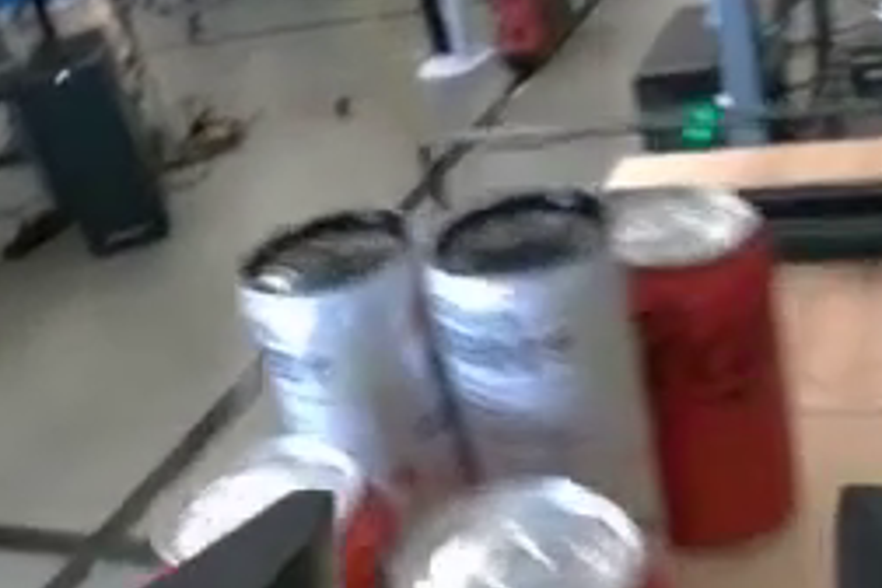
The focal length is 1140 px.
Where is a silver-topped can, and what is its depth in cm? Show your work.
Pixel: (523, 278)
Opposite edges: (452, 387), (637, 352)
Span in the image = √((637 − 452)² + (387 − 352)²) = 188 px
True span ≈ 5.6 cm
Depth = focal length × true span / span in the image = 1140 × 5.6 / 188 = 34.0 cm
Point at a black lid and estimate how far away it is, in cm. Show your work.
Pixel: (320, 253)
Opposite edges: (243, 281), (405, 227)
Span in the image = √((405 − 243)² + (281 − 227)²) = 171 px
True span ≈ 5.3 cm
Depth = focal length × true span / span in the image = 1140 × 5.3 / 171 = 35.3 cm
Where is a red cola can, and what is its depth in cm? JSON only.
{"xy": [530, 579], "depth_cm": 25.1}
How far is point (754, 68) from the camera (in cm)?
174.1
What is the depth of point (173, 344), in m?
2.92
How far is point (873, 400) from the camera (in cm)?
55.5
